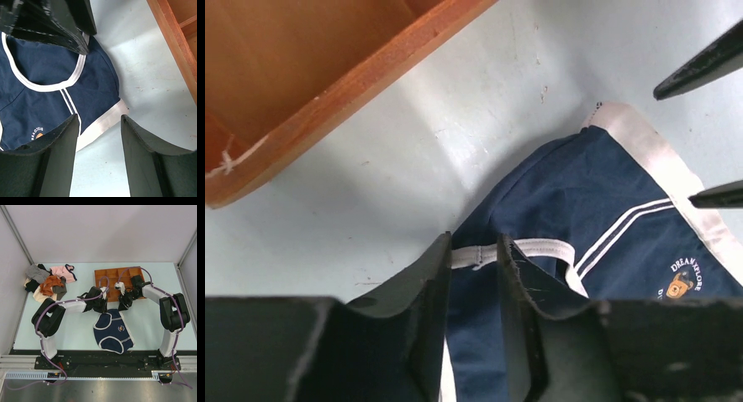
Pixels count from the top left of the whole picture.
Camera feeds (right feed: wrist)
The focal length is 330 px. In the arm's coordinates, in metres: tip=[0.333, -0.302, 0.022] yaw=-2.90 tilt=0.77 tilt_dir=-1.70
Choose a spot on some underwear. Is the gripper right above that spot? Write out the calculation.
Underwear: at (600, 201)
Going straight down, the gripper lands at: (471, 240)
Error right in the image ≈ 0.072 m
Error up in the image ≈ 0.013 m
Image right, in the arm's axes = (cos(yaw), sin(yaw)) = (cos(-2.90), sin(-2.90)) = (-0.971, -0.239)
Image up, in the arm's axes = (-sin(yaw), cos(yaw)) = (0.239, -0.971)
Move = error right × image right + error up × image up = 0.072 × (-0.971, -0.239) + 0.013 × (0.239, -0.971) = (-0.067, -0.030) m
New position = tip + move = (0.333, -0.302) + (-0.067, -0.030) = (0.266, -0.332) m
Distance to move = √((-0.067)² + (-0.030)²) = 0.073 m
Lined up (within 0.02 m)? 0.073 ≥ 0.02, so no
